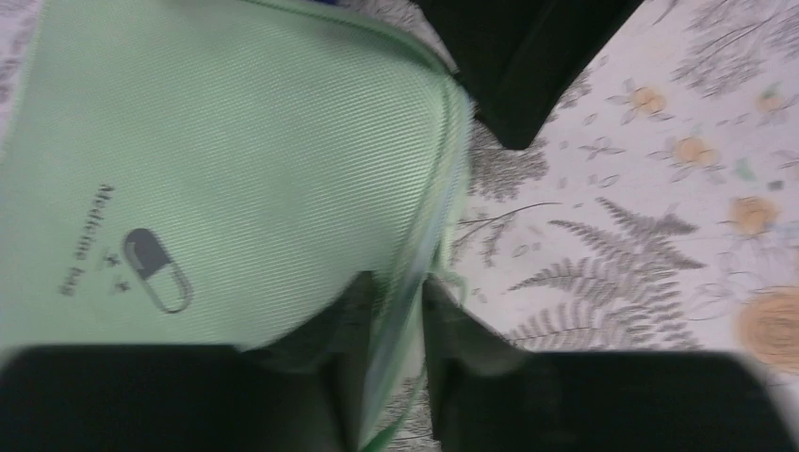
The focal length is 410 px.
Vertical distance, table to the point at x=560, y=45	10.1 centimetres
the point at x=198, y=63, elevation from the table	9.8 centimetres
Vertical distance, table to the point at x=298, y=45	9.8 centimetres
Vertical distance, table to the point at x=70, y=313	9.5 centimetres
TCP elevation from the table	9.0 centimetres
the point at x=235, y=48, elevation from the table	9.8 centimetres
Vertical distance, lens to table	23.5 centimetres
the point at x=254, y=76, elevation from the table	9.8 centimetres
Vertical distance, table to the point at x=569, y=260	0.0 centimetres
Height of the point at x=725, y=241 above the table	0.0 centimetres
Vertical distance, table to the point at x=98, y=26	9.8 centimetres
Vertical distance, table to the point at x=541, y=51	10.1 centimetres
